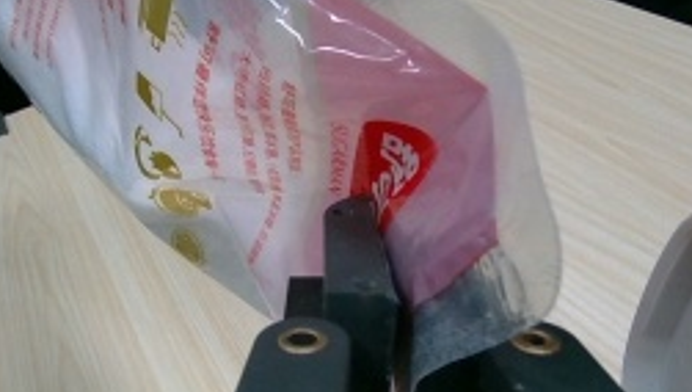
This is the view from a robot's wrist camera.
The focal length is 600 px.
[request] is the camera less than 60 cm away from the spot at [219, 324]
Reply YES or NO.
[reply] YES.
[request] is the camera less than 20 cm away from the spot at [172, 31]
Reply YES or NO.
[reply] YES.
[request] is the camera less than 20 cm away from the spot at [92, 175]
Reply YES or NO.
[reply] NO.
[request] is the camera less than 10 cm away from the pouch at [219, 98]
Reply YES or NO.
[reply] NO.
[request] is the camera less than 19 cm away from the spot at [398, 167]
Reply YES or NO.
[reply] YES.
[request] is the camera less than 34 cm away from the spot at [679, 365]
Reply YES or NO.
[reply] YES.
